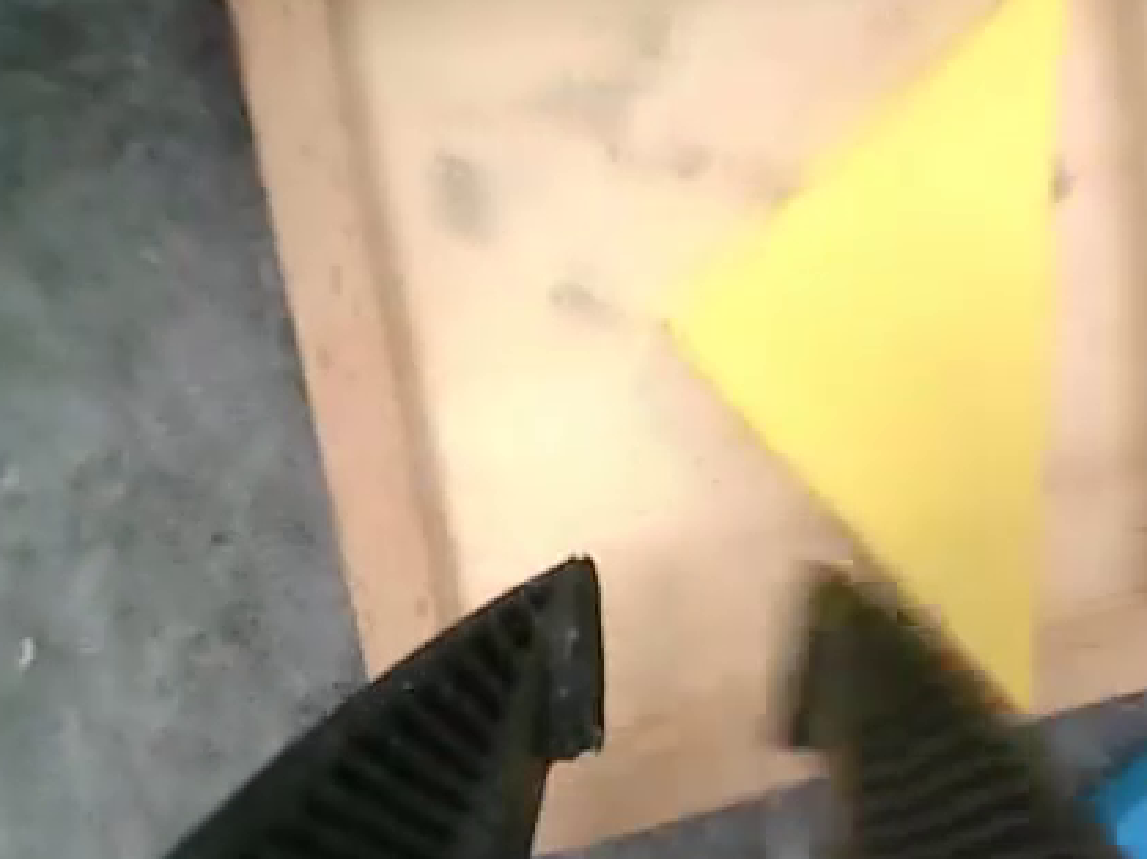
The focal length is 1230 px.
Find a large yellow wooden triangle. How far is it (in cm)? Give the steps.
Location: (912, 380)
Edges: (668, 324), (1052, 338)
Span in the image = √((1052 - 668)² + (338 - 324)²) = 384 px
True span ≈ 5.2 cm
Distance = focal length · true span / span in the image = 1230 · 5.2 / 384 = 16.7 cm
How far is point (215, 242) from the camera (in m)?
0.14
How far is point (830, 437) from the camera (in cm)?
15.8
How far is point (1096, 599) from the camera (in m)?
0.18
